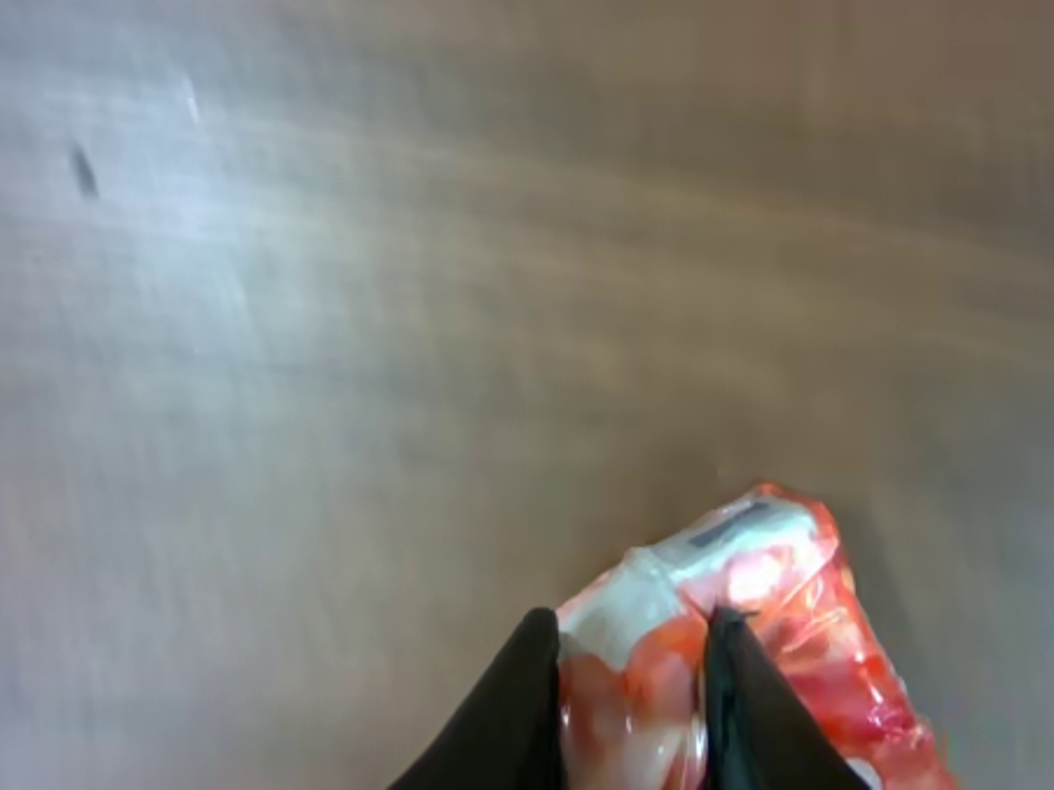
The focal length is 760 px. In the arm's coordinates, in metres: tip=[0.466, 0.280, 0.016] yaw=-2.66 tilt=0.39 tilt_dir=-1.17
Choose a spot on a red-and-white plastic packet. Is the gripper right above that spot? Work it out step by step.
Red-and-white plastic packet: pixel (753, 559)
Spot straight below the gripper: (634, 645)
Gap right in the image ~ 0.016 m
Gap up in the image ~ 0.007 m
Image right, in the arm's axes = (cos(yaw), sin(yaw)) = (cos(-2.66), sin(-2.66)) = (-0.886, -0.463)
Image up, in the arm's axes = (-sin(yaw), cos(yaw)) = (0.463, -0.886)
Move = gap right * image right + gap up * image up = 0.016 * (-0.886, -0.463) + 0.007 * (0.463, -0.886) = (-0.011, -0.014) m
Goal = tip + move = (0.466, 0.280) + (-0.011, -0.014) = (0.455, 0.266) m
Length of the move = sqrt((-0.011)**2 + (-0.014)**2) = 0.018 m
Lined up (within 0.02 m)? 0.018 < 0.02, so yes
